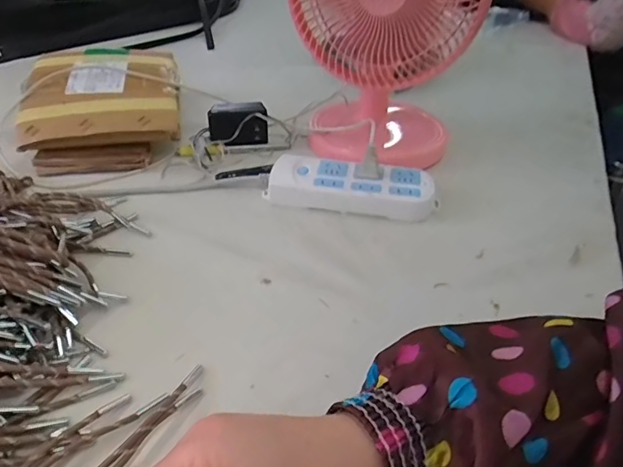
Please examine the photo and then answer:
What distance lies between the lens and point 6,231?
0.380m

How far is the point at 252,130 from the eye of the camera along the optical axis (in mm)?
632

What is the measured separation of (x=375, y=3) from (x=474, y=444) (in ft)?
1.515

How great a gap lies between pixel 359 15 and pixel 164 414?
451mm

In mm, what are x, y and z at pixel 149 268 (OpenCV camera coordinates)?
(-154, 34, 454)

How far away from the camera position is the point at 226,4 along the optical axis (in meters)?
1.247

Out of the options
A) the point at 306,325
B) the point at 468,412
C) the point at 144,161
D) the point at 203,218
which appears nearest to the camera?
the point at 468,412

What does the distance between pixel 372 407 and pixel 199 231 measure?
0.320m

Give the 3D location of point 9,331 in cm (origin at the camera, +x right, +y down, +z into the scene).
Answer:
(-22.5, 7.3, 35.5)

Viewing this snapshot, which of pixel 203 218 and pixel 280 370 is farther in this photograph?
pixel 203 218

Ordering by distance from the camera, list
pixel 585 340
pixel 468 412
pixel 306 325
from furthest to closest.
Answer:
pixel 306 325 → pixel 585 340 → pixel 468 412

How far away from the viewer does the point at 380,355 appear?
285 millimetres

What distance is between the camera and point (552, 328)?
0.945 feet

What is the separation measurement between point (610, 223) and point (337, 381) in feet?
1.173

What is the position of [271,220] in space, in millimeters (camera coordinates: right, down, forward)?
(-44, -14, 516)

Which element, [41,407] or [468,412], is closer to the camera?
[468,412]

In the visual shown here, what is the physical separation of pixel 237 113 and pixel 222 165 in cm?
7.9

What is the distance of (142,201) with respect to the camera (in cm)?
52.9

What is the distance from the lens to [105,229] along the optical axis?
1.582ft

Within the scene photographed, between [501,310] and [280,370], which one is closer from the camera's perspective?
[280,370]

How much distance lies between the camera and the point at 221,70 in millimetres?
959

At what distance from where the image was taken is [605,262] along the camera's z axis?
462 millimetres

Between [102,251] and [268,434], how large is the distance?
1.062ft
